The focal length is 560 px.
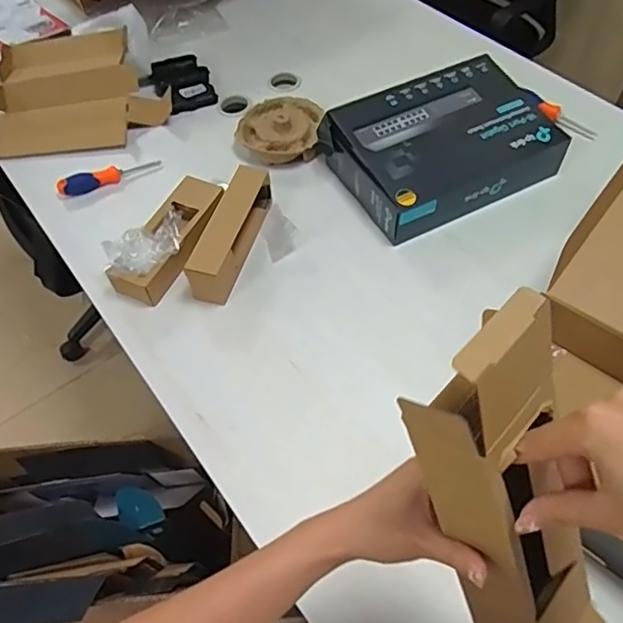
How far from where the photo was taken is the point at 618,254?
745 millimetres

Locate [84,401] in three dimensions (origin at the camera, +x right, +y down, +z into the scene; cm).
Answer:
(-69.3, 27.4, 171.4)

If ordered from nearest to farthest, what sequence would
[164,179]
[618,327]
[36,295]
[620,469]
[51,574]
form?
[620,469] → [618,327] → [51,574] → [164,179] → [36,295]

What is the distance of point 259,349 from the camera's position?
0.822 m

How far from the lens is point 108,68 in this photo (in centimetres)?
113.5

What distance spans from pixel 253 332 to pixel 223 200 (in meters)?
0.222

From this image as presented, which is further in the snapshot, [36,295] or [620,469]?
[36,295]

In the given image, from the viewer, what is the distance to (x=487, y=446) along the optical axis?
279mm

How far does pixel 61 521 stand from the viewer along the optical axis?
2.944 feet

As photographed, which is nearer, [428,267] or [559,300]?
[559,300]

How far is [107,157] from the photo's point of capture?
3.507 feet

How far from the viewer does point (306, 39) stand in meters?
1.222

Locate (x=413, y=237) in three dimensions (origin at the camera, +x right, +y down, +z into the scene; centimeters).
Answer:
(16.7, -12.1, 90.6)

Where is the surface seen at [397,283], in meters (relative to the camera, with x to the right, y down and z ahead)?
(0.134, -0.045, 0.871)

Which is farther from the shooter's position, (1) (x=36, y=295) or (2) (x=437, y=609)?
(1) (x=36, y=295)

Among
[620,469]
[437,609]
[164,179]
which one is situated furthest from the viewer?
[164,179]

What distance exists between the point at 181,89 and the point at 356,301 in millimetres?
615

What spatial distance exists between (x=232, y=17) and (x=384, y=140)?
0.662 meters

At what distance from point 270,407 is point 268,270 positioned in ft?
0.751

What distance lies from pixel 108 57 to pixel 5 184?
1.096 feet

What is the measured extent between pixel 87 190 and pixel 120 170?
68 millimetres

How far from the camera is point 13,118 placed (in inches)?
44.65

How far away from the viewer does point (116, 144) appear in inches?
42.94
